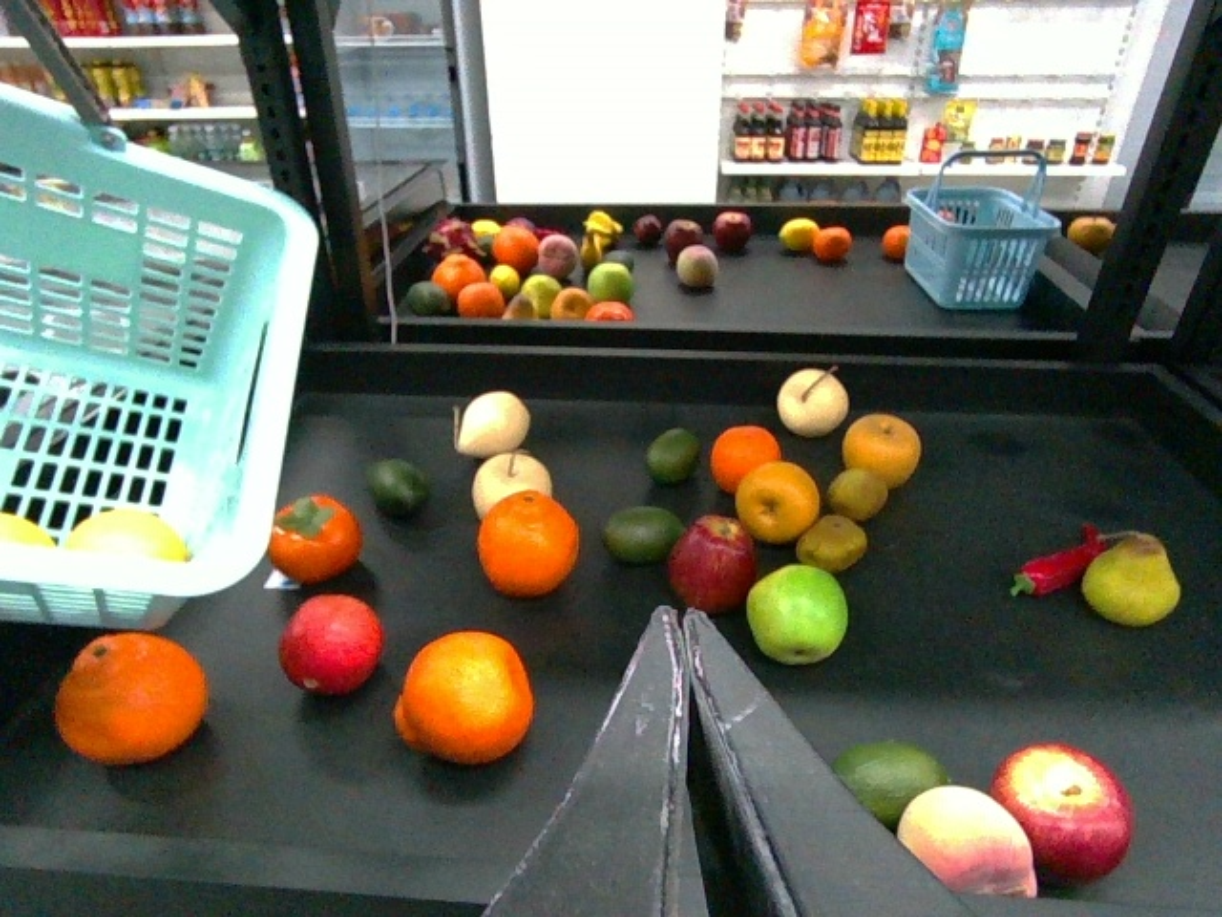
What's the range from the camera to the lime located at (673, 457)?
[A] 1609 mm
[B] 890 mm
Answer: B
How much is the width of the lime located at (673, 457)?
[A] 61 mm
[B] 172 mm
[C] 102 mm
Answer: A
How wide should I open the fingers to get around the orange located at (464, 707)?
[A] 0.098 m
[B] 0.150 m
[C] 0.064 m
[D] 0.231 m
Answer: A
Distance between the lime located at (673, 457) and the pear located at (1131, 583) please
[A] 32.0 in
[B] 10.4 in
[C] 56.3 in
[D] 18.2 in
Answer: D
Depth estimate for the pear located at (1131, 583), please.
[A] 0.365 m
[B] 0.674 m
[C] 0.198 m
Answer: B
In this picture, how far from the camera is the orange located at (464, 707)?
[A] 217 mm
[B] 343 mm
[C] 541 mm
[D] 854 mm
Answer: C
